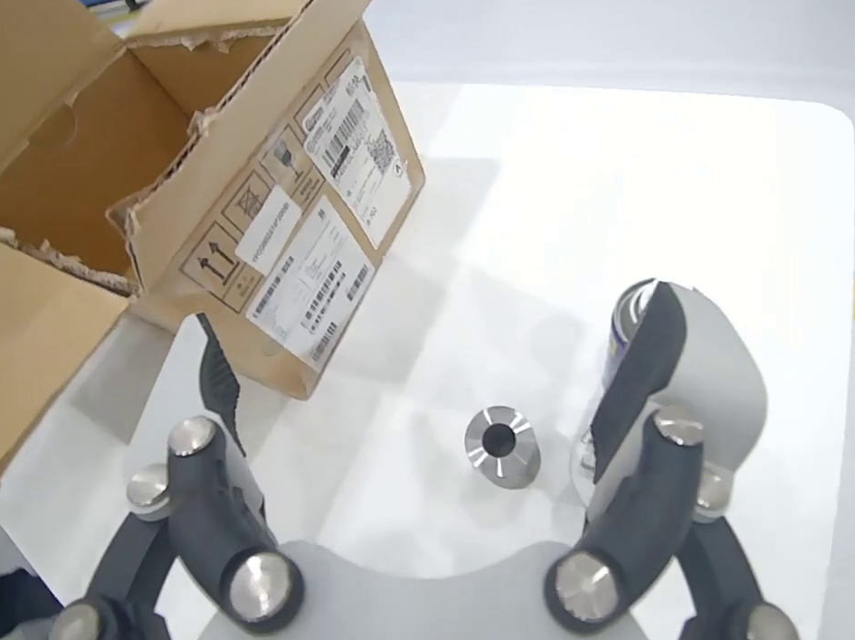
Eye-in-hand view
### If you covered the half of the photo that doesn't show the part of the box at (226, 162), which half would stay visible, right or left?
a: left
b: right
a: left

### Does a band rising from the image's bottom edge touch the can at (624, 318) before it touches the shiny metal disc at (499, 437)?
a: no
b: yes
a: no

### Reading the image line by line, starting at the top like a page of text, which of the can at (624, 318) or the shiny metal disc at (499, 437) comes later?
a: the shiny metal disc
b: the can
a: the shiny metal disc

